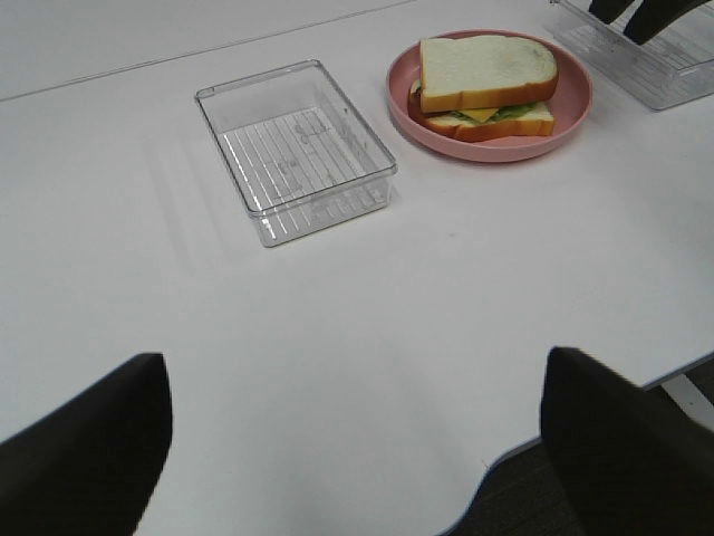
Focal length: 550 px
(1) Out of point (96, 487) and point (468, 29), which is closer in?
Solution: point (96, 487)
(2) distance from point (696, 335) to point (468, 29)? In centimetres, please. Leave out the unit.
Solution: 41.1
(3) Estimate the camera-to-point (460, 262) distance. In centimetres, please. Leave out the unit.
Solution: 45.4
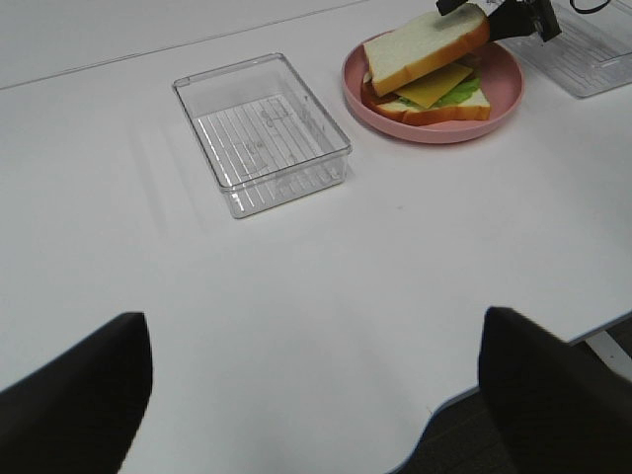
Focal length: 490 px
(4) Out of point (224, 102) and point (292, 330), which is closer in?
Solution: point (292, 330)
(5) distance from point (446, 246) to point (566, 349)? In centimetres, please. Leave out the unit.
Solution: 35.4
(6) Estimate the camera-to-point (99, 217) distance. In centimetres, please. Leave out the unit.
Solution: 47.9
